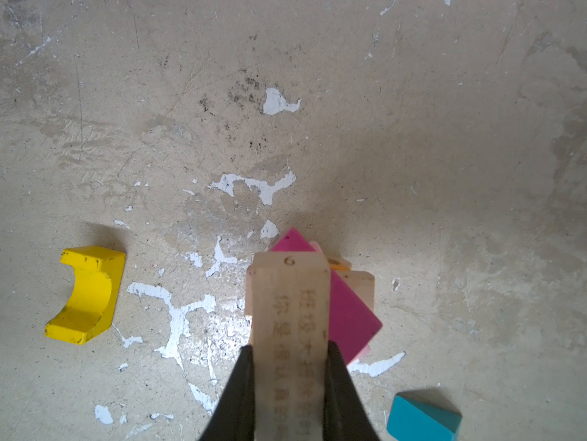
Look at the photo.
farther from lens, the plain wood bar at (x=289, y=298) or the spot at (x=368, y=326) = the spot at (x=368, y=326)
